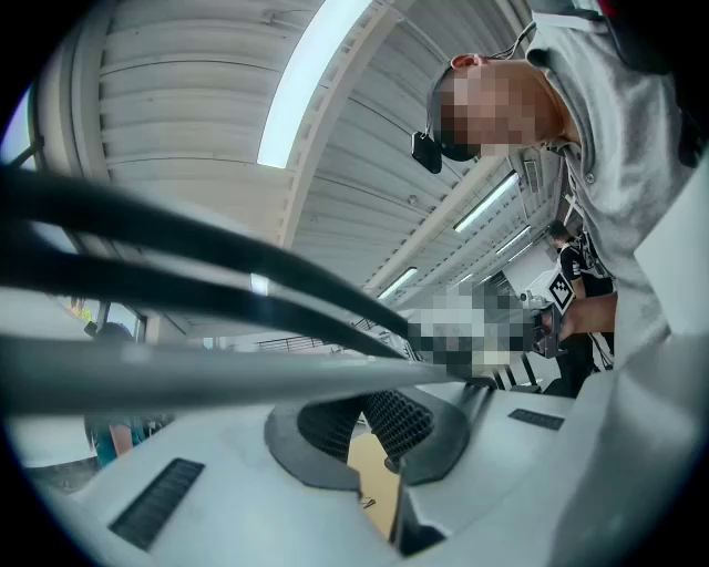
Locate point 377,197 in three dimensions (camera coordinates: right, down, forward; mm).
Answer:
(236, -963, 1770)

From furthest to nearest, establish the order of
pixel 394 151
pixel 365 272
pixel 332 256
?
1. pixel 365 272
2. pixel 332 256
3. pixel 394 151

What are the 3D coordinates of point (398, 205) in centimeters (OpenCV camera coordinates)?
(52.5, -96.7, 195.5)

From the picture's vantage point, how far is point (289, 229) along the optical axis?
1534mm

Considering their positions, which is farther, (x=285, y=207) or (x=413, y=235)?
(x=413, y=235)

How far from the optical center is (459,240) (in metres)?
3.253

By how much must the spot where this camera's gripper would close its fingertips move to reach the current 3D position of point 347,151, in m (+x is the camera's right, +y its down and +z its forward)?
(-0.087, -1.193, 1.119)

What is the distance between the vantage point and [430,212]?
87.74 inches

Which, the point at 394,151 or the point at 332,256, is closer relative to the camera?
the point at 394,151

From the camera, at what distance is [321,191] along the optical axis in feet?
4.907

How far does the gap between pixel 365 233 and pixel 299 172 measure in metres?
1.216

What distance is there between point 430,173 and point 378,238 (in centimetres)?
111.8

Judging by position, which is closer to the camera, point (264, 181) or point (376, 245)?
point (264, 181)

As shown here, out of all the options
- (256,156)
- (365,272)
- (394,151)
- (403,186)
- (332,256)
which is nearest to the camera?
(256,156)

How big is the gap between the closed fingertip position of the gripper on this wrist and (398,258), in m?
2.887

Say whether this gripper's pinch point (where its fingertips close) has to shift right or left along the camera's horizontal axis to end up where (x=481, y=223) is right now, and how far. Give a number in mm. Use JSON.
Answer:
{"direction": "right", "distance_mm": 2587}

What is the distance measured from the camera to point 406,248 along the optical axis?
270.7 centimetres

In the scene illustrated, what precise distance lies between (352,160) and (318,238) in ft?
3.335

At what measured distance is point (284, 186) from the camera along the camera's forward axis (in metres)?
1.317

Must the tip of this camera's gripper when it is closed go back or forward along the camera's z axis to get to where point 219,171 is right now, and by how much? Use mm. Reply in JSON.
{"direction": "forward", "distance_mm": 847}

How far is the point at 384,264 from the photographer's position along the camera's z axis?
3.117m

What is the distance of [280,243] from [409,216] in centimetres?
171.9

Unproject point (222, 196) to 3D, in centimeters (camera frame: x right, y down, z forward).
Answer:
(-117.8, -75.4, 113.6)

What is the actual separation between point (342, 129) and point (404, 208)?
1.259 m

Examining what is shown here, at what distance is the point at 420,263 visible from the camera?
11.646ft

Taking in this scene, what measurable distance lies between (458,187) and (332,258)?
2051mm

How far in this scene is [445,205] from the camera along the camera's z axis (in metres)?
2.062
